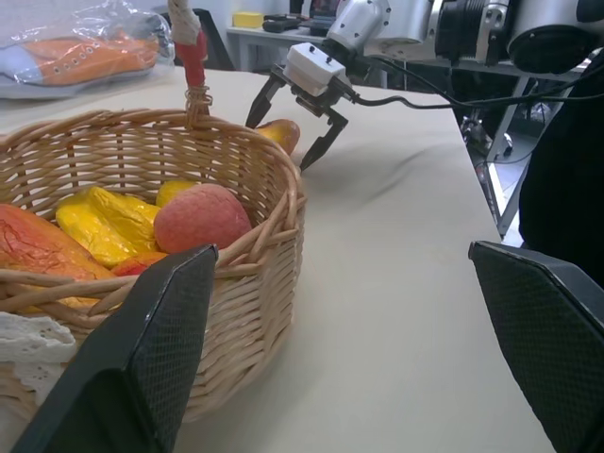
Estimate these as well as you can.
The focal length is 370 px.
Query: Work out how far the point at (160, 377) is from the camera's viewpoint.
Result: 6.5 cm.
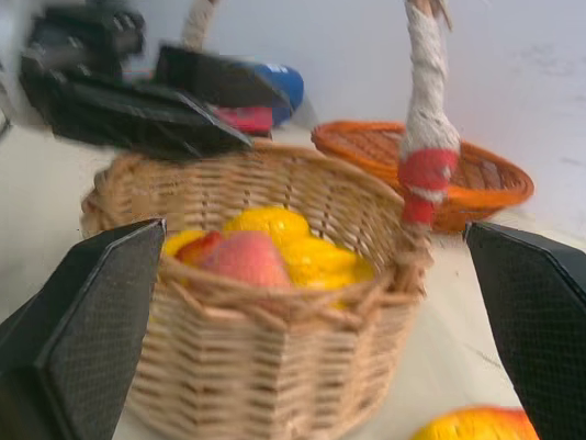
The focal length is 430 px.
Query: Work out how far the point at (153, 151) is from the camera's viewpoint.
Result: 16.2 cm.
